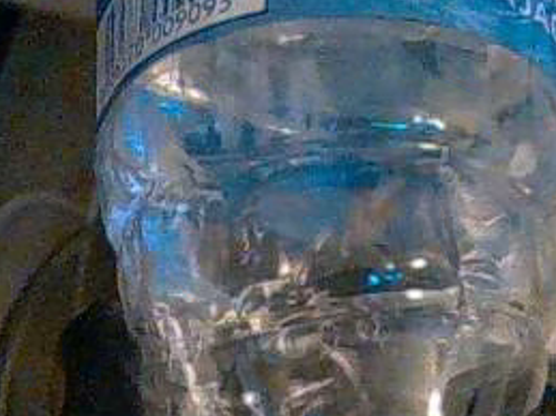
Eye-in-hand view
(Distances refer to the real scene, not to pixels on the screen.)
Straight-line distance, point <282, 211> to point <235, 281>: 0.008 m.
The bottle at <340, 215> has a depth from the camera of 0.079 m.
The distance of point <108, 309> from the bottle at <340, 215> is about 0.030 m.
